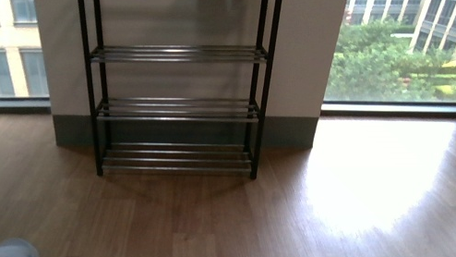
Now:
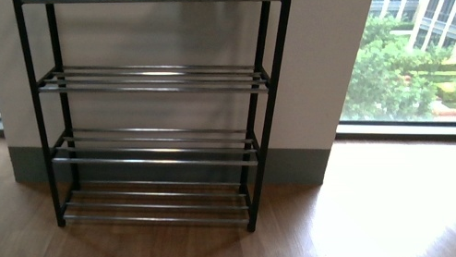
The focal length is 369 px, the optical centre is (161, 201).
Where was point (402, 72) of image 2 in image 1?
[402, 74]
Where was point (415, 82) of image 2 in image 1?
[414, 83]
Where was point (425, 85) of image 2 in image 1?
[423, 86]
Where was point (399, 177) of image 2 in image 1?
[399, 180]
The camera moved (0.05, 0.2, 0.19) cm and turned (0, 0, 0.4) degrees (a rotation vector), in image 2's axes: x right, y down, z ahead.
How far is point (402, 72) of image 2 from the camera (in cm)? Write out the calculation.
In image 1: (402, 74)
Lens distortion: small
With the camera's turn undone = (402, 74) rotated by (0, 0, -0.4) degrees = (401, 72)
Shift in x = 401 - 402 = -1 px, too small to triangulate
Depth ≈ 135.2 cm
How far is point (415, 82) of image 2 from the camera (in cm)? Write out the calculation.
In image 1: (414, 83)
Lens distortion: small
With the camera's turn undone = (414, 83) rotated by (0, 0, -0.4) degrees = (413, 81)
Shift in x = 413 - 415 = -2 px, too small to triangulate
Depth ≈ 136.7 cm
